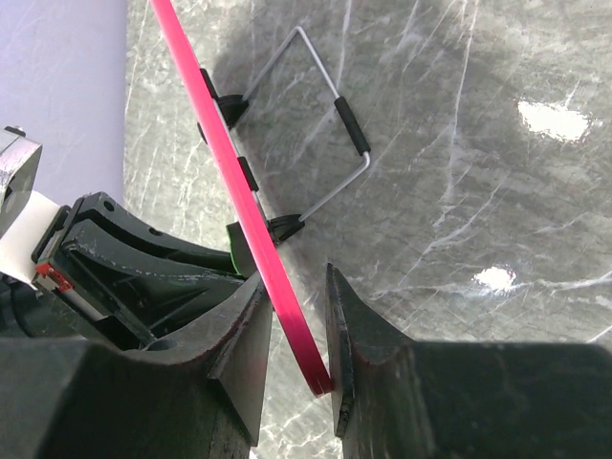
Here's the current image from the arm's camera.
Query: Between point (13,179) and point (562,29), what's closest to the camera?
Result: Point (13,179)
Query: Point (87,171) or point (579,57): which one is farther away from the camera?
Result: Point (87,171)
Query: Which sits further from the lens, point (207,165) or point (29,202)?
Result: Point (207,165)
